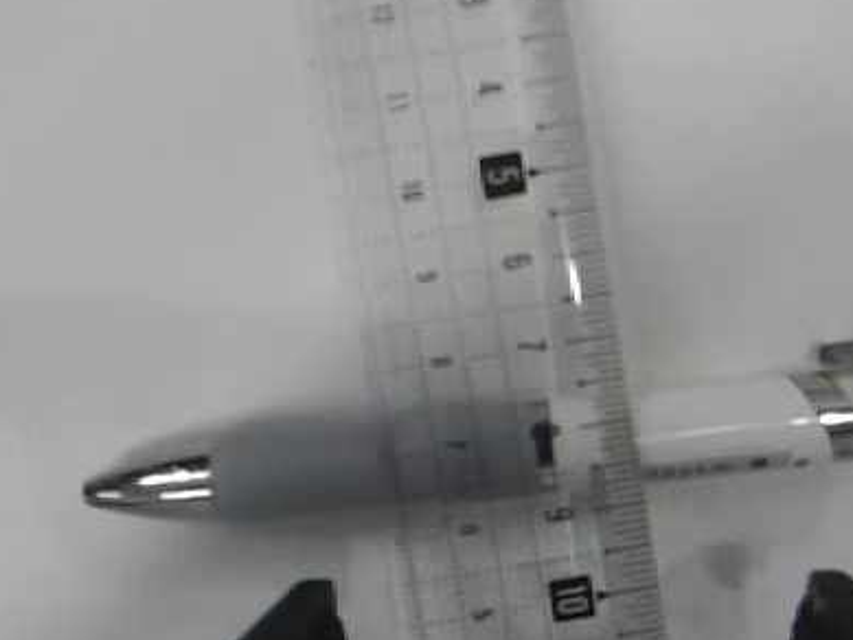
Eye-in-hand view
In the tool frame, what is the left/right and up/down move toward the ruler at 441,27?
Left 1 inch; up 2 inches.
